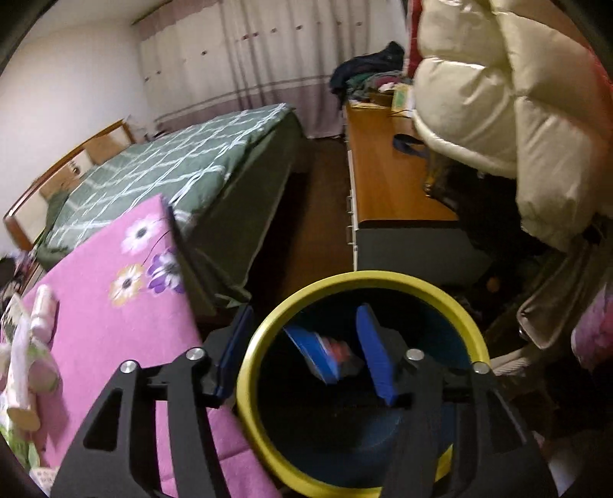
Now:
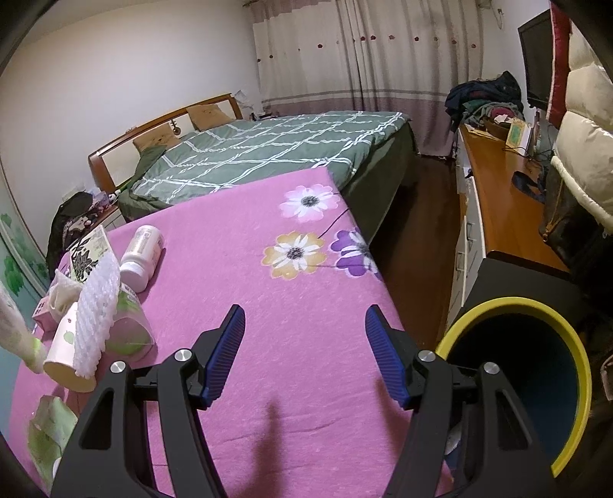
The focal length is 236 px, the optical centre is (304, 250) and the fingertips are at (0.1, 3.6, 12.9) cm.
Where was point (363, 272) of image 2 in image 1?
[163, 289]
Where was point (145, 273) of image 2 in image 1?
[46, 325]
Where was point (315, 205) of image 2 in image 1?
[144, 235]
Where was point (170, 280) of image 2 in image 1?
[63, 326]
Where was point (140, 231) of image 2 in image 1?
[39, 291]
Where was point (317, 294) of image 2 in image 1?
[134, 316]
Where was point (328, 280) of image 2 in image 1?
[141, 302]
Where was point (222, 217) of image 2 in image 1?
[88, 265]
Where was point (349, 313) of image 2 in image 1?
[150, 328]
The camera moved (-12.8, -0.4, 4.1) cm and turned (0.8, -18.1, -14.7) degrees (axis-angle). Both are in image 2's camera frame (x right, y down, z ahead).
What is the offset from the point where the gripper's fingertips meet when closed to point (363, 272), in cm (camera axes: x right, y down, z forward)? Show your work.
In image 1: (163, 289)
Lens distortion: too large to triangulate
Estimated depth ≈ 20.0 cm
Right of the camera ≈ 5.2 cm
Down from the camera ≈ 1.9 cm
Offset = (right, down, depth) − fingertips = (5.2, 1.9, 20.0) − (0.1, 3.6, 12.9) = (5.1, -1.7, 7.1) cm
Is that point where the fingertips would close? no
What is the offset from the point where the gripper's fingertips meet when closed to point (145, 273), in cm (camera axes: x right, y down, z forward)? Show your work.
In image 1: (46, 325)
Lens distortion: too large to triangulate
Estimated depth ≈ 22.8 cm
Right of the camera ≈ -18.5 cm
Down from the camera ≈ 2.6 cm
Offset = (right, down, depth) − fingertips = (-18.5, 2.6, 22.8) − (0.1, 3.6, 12.9) = (-18.6, -1.0, 9.9) cm
Is that point where the fingertips would close? no
